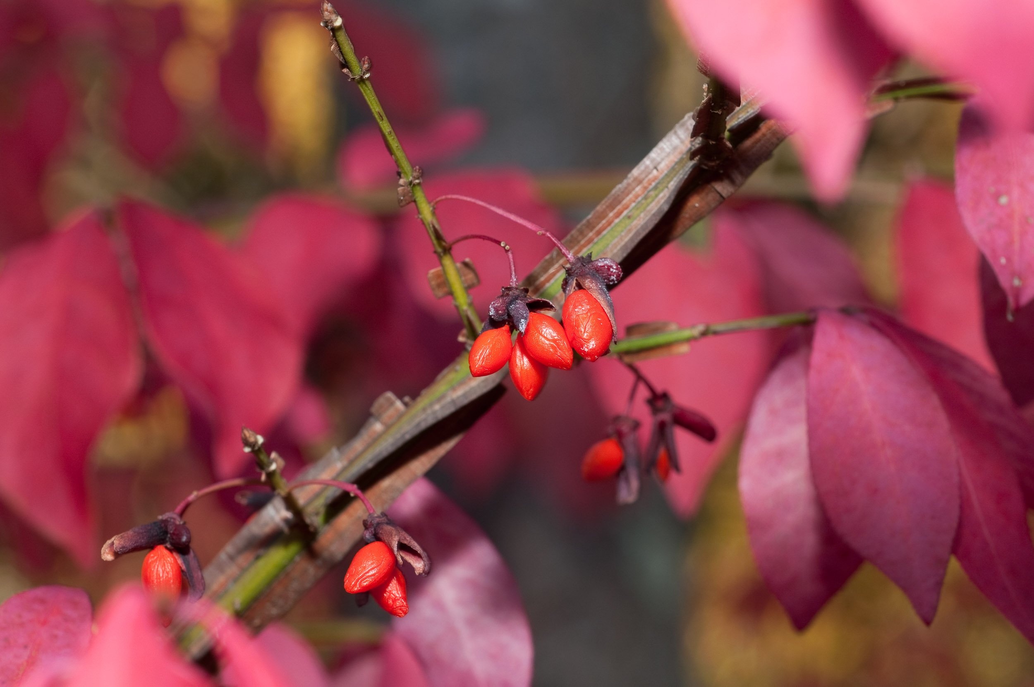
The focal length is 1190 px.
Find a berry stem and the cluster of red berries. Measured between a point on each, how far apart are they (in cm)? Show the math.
Berry stem: pixel (512, 218), depth ≈ 12.6 cm
Cluster of red berries: pixel (546, 329), depth ≈ 11.6 cm
Difference across the image ≈ 1.2 cm
Depth difference = 12.6 - 11.6 = 1.0 cm
Total distance = sqrt(difference across the image^2 + depth difference^2) = sqrt(1.2^2 + 1.0^2) = 1.6 cm
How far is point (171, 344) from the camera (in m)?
0.171
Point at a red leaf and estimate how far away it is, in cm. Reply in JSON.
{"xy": [882, 456], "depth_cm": 13.6}
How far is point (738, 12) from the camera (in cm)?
9.6
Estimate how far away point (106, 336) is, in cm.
17.3
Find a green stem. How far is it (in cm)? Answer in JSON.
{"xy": [709, 331], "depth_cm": 14.0}
